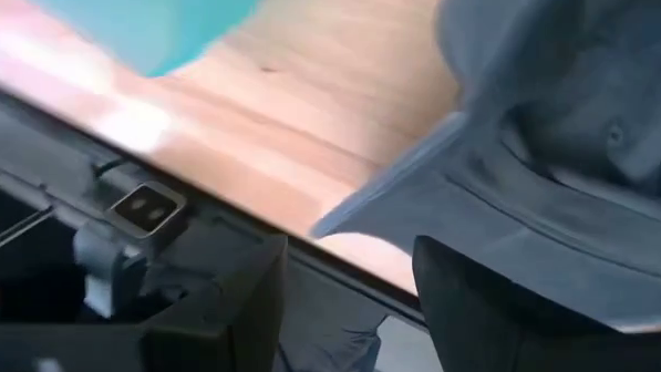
The depth of pixel (278, 255) is 8.5 centimeters.
In the depth comparison of pixel (256, 37) and pixel (620, 121), the closer one is pixel (620, 121).
Pixel (505, 76) lies at roughly 16.3 centimeters from the camera.
